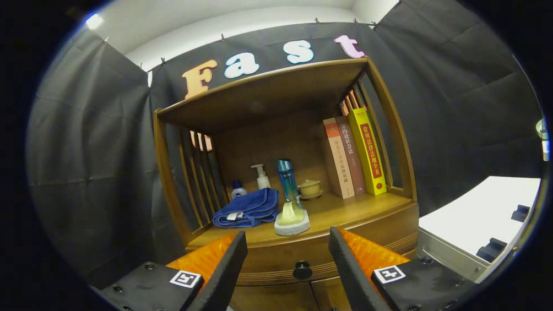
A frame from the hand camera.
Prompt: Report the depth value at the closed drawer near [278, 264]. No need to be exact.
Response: 0.33m

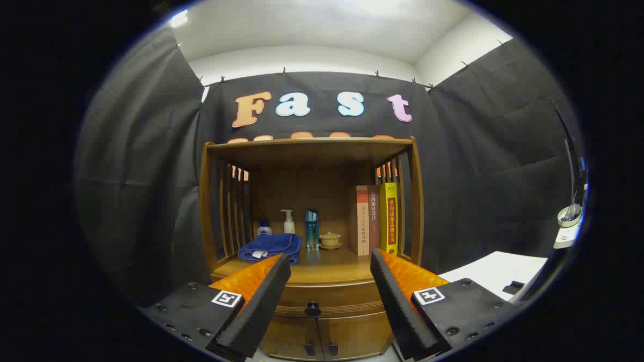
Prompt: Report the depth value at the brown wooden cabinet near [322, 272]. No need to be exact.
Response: 0.45m

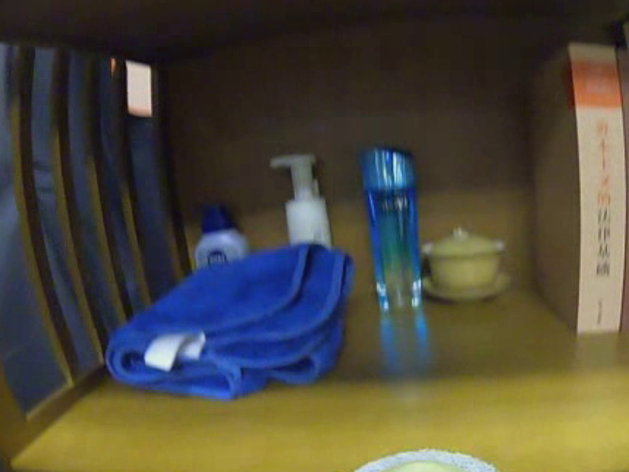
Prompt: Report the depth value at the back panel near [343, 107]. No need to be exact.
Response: 0.57m

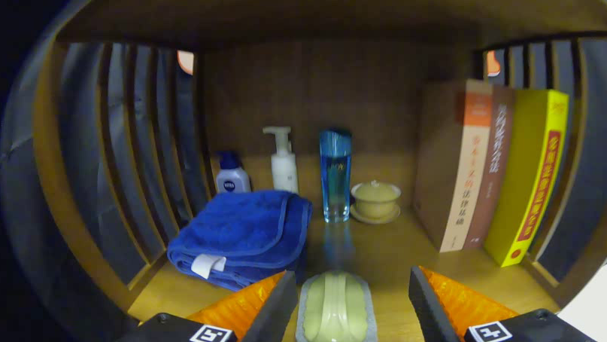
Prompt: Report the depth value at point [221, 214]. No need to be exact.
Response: 0.36m

